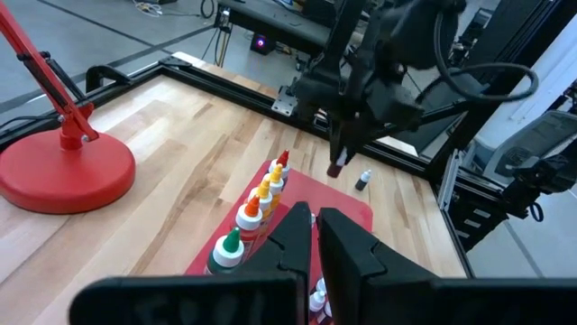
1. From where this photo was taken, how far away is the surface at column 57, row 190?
334 millimeters
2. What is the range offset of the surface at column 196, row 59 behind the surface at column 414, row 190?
131 millimeters
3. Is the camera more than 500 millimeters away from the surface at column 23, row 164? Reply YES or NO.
NO
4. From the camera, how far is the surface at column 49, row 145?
378 millimeters
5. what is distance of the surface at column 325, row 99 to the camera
358 millimeters
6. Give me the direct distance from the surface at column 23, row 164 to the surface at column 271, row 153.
381 millimeters
